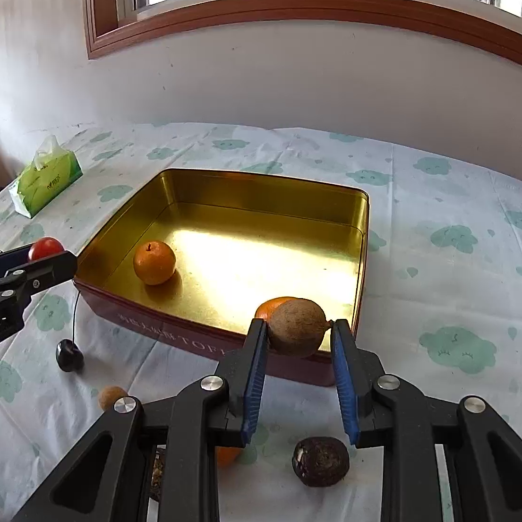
<question>After a 180-degree roll of the camera about its lens axis, is the small brown round fruit at (299, 324) pictured to the left or right of the small brown longan at (110, 394)?</question>
<answer>Left.</answer>
<question>After turning the image a quarter turn counterclockwise, would the small brown round fruit at (299, 324) sit above or below the small brown longan at (110, 394)?</question>
<answer>Above.</answer>
